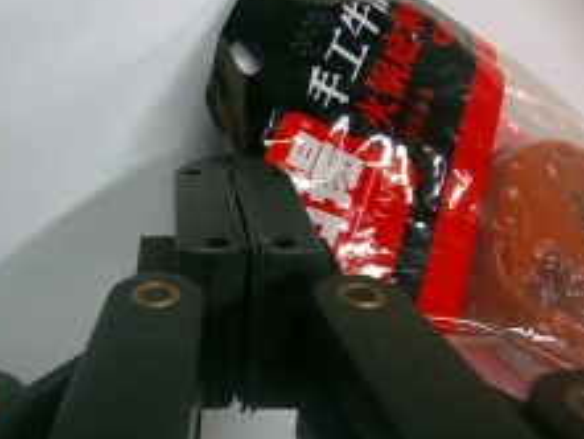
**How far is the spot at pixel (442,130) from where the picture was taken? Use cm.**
Roughly 14.0 cm from the viewpoint.

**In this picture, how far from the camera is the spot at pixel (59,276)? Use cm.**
I'd estimate 9.7 cm.

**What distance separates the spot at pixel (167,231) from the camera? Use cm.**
Roughly 11.0 cm.

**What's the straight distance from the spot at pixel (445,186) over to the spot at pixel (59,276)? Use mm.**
It's about 84 mm.

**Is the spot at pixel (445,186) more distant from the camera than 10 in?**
no

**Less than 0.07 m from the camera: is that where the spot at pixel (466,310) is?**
no

